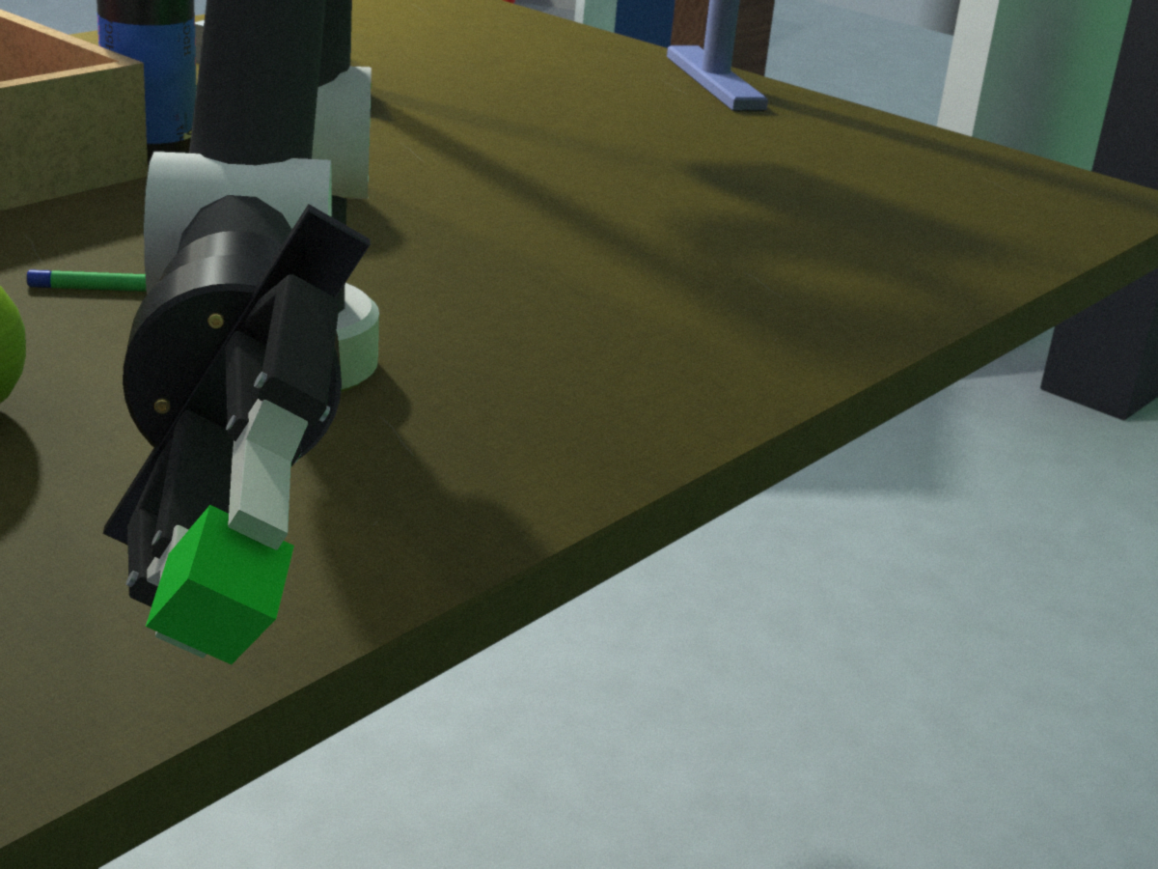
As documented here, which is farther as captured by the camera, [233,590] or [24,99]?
[24,99]

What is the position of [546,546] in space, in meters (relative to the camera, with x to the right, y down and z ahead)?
(-0.014, 0.048, 0.700)

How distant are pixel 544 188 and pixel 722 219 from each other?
0.124 metres

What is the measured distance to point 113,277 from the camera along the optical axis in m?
0.896

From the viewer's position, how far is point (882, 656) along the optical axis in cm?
214.7

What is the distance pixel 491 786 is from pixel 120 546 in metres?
1.233

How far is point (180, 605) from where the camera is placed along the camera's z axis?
400 mm

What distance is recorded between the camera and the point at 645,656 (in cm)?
210.2

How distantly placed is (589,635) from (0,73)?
47.28 inches

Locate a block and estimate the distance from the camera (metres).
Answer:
[219,588], 0.396 metres

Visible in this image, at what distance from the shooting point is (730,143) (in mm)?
1242

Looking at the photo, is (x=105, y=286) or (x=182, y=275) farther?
(x=105, y=286)

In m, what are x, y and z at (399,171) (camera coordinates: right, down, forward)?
(-0.123, -0.180, 1.120)

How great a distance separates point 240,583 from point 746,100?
0.989 meters

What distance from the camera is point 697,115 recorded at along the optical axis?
130.1 centimetres

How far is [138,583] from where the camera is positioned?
45.8 centimetres

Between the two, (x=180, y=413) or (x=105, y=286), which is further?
(x=105, y=286)

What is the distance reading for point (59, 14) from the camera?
467.4 cm
